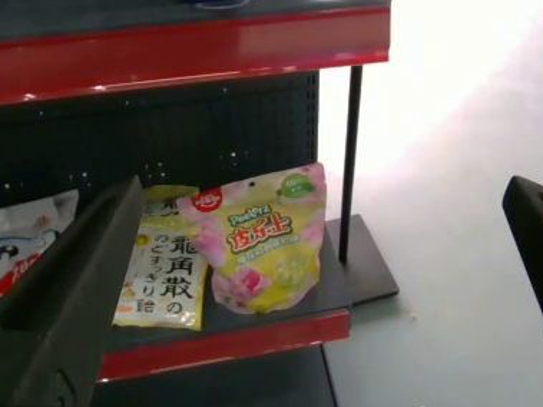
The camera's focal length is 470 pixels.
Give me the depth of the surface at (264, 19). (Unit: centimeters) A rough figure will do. Maybe 34 centimeters.
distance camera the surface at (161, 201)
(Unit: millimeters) It's roughly 780 millimeters from the lens.
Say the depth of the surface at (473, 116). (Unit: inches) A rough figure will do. Estimated at 79 inches.
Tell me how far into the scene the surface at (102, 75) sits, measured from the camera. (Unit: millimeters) 333 millimeters or so.
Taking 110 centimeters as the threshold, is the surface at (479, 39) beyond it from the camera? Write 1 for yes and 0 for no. 1
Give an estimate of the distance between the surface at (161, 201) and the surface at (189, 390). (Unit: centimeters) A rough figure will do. It's about 49 centimeters.
